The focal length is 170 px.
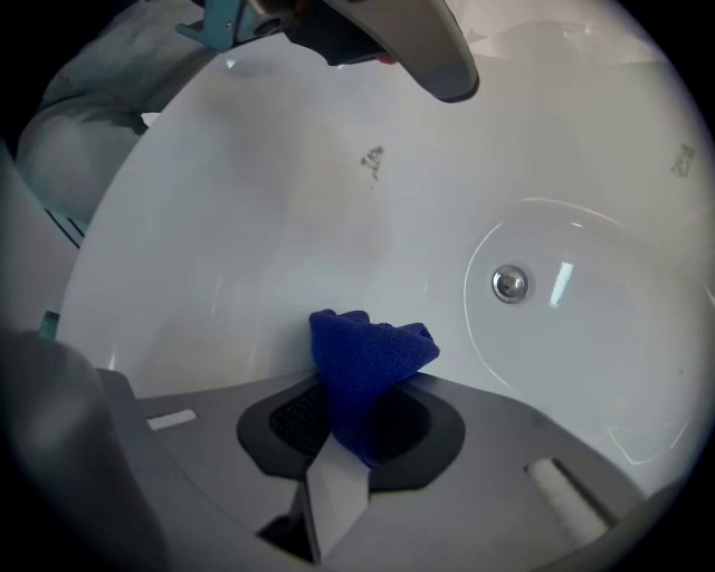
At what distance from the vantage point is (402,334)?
0.278ft

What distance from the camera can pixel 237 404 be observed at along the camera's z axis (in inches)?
1.98

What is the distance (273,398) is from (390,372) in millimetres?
55

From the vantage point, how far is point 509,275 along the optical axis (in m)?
0.23

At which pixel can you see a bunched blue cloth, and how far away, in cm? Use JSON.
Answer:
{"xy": [368, 351], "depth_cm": 7.9}

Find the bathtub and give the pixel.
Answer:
(222,222)

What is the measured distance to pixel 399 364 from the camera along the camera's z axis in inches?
3.02

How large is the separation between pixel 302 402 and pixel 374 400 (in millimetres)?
35

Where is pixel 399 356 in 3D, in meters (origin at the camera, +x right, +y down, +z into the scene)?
(0.020, 0.037, 0.078)

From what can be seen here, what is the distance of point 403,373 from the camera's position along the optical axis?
7.6 centimetres

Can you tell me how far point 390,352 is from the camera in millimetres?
79

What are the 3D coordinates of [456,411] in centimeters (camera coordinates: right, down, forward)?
(3.7, 4.8, 4.9)

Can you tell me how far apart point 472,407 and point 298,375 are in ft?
0.28

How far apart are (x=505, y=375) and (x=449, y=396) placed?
254mm

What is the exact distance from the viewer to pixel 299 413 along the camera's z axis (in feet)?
0.21

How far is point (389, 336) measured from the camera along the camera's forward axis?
0.08m
